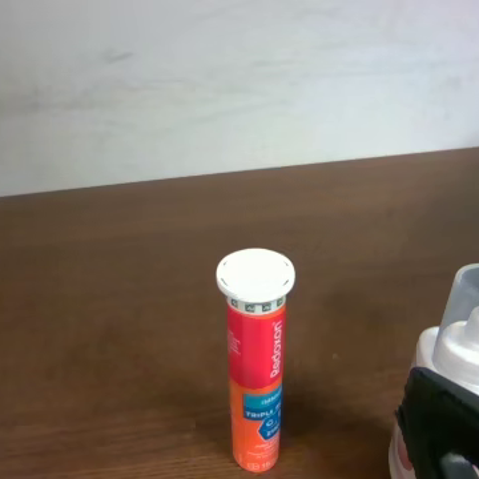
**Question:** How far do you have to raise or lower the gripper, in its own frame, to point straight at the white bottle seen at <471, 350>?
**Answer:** down 5.3 centimeters

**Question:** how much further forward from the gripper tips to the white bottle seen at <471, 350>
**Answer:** 7.6 centimeters

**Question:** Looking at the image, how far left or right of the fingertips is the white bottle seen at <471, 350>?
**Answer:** right 12.0 centimeters

